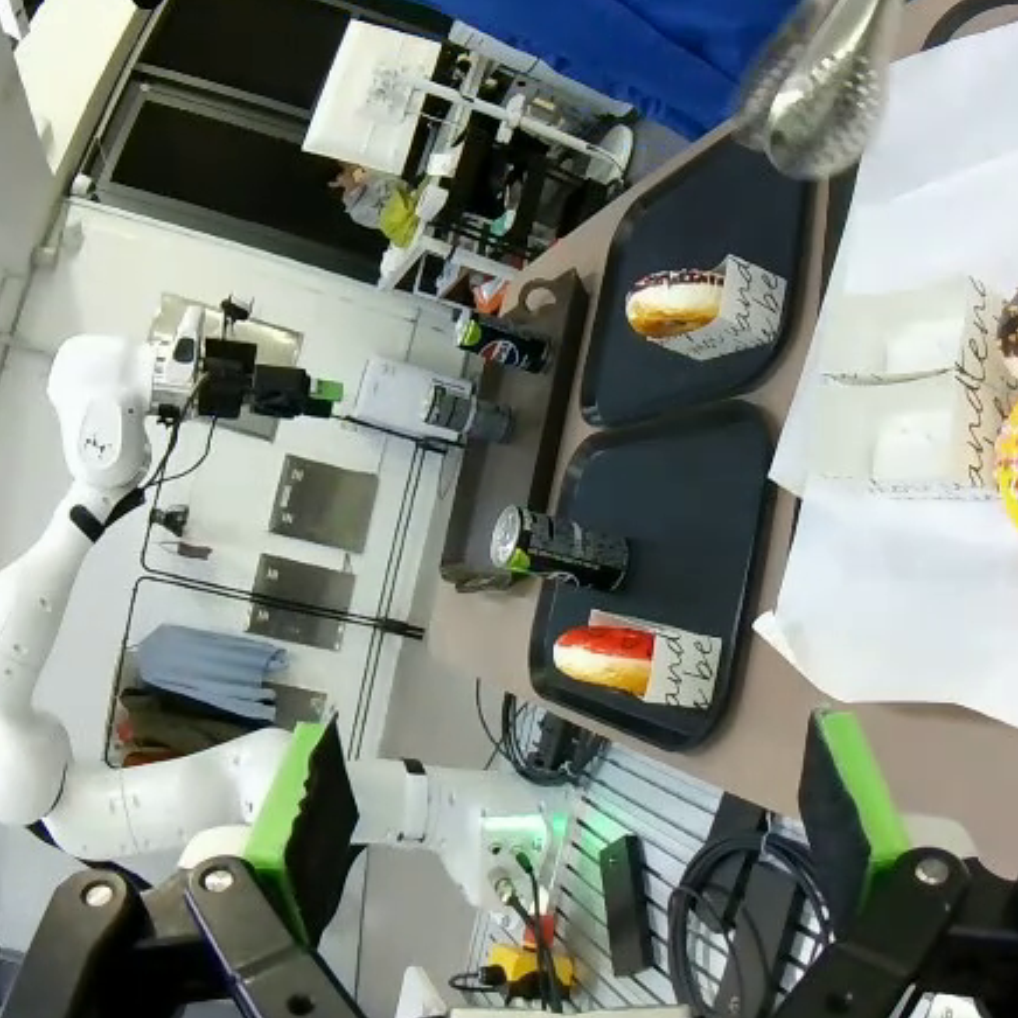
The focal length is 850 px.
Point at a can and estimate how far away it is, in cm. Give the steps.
Pixel: (540, 545)
Endpoints: (492, 532), (626, 567)
Size in pixels = √((626 - 492)² + (567 - 532)²) = 138 px
Physical size ≈ 12.1 cm
Depth = focal length × physical size / size in pixels = 850 × 12.1 / 138 = 74.5 cm
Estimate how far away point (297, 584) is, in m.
4.174
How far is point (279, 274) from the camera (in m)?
4.251
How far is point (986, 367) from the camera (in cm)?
37.2
